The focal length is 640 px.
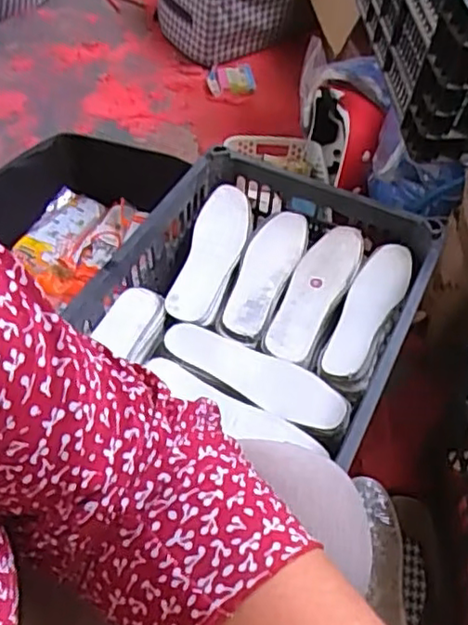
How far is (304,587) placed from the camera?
278mm

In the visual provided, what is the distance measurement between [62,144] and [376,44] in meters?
0.544

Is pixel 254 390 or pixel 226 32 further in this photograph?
pixel 226 32

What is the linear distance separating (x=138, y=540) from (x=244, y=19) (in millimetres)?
1588

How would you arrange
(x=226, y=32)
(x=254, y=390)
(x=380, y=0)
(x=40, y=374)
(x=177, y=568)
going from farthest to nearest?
(x=226, y=32) > (x=380, y=0) > (x=254, y=390) > (x=177, y=568) > (x=40, y=374)

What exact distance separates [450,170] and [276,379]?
41.8 centimetres

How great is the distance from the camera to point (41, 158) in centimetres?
107.0

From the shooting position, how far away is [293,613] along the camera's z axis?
269mm

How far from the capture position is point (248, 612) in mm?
272

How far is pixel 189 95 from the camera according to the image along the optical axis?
1.569 meters

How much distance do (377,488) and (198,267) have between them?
1.221ft

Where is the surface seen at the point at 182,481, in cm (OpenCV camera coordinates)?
(-2.5, 8.1, 30.7)

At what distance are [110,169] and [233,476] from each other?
0.833 metres

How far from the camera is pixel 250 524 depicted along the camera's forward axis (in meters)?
0.298

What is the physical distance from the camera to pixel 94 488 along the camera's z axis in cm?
28.3

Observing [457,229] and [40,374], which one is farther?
[457,229]

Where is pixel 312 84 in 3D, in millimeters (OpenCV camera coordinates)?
(161, -471, 1303)

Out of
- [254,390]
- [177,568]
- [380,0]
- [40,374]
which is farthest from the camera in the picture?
[380,0]

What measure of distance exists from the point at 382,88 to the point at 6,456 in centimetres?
106.6

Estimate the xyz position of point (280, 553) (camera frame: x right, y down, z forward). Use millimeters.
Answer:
(21, 109, 290)

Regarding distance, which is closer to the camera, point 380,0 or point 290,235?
point 290,235

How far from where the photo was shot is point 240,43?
5.546 feet

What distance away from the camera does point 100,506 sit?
29.3 cm
